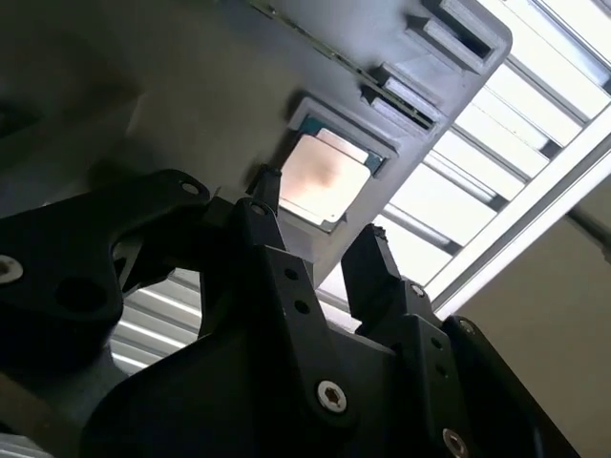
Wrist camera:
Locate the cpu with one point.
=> (325, 176)
